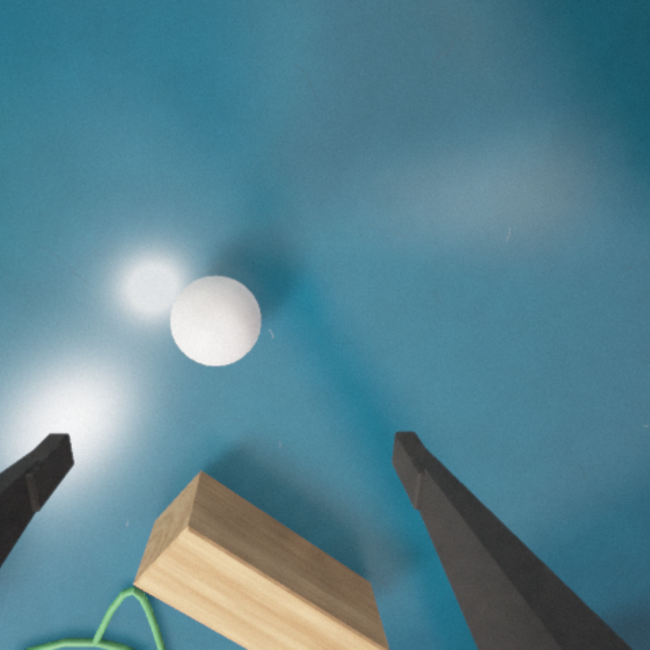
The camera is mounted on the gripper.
### Along the approach direction, how far must the gripper still advance to reach the spot at pixel (x=526, y=301), in centimeters? A rough figure will do. Say it as you would aloud.
eight centimetres

### Along the approach direction, how far must the gripper still advance to reach the ball at (x=215, y=320), in centimeters? A rough figure will do. Say it as you would aloud.
four centimetres

### Along the approach direction, how far must the gripper still advance to reach the block at (x=255, y=577), in centimeters? A rough figure will do. Say it as you would aloud.
four centimetres

### Along the approach direction, how far must the gripper still advance to reach the spot at pixel (x=53, y=558), in centimeters? A rough figure will do. Say it as you would aloud.
eight centimetres

### Along the approach direction, how far must the gripper still advance to reach the spot at pixel (x=237, y=230), in centimeters? A rough figure will do. Say it as you would aloud.
eight centimetres

### What direction, left or right, puts the gripper in line with the spot at pixel (x=53, y=558)?
left

### Relative to the gripper, how far over to the left or right is the ball at (x=215, y=320), in centimeters? A rough figure will do. Say it as you would aloud.
left one centimetre

